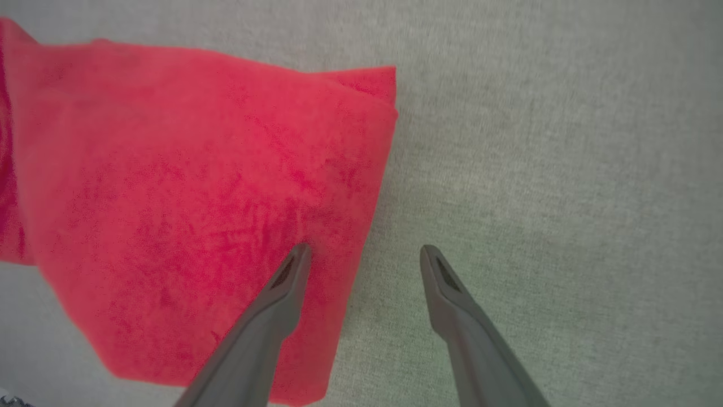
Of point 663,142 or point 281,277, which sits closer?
point 281,277

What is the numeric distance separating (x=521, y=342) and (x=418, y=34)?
17.1cm

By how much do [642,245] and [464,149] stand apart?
0.335 ft

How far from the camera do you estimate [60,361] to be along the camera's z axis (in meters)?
0.164

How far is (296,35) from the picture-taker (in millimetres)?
159

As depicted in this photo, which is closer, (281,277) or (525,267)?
(281,277)

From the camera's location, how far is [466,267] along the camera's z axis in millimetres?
140

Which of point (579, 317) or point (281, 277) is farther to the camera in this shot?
point (579, 317)

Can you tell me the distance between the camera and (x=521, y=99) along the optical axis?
0.146 m

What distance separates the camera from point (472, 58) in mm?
151

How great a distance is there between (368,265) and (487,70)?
12.3cm

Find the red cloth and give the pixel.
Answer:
(187,215)

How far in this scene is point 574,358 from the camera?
13.3cm

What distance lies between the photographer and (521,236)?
5.49 inches

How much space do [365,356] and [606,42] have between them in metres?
0.218

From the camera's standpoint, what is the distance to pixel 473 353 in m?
0.067

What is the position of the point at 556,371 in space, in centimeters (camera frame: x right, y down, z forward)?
(9.6, 8.2, 13.3)

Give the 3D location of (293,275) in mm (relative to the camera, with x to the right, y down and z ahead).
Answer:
(-21, 23, 89)
